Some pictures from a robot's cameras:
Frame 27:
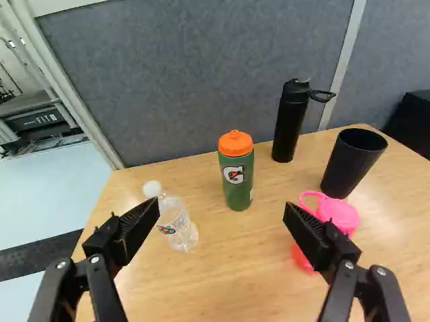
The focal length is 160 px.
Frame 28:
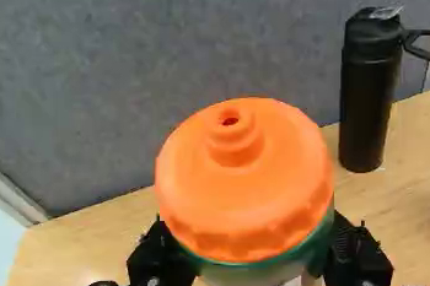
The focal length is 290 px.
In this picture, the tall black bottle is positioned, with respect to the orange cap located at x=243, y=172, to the right.
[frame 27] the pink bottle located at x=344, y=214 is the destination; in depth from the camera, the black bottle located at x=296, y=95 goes closer
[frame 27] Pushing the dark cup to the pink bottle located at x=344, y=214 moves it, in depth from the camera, closer
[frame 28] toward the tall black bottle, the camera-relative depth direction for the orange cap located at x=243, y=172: farther
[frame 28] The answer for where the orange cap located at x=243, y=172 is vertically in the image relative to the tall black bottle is down.
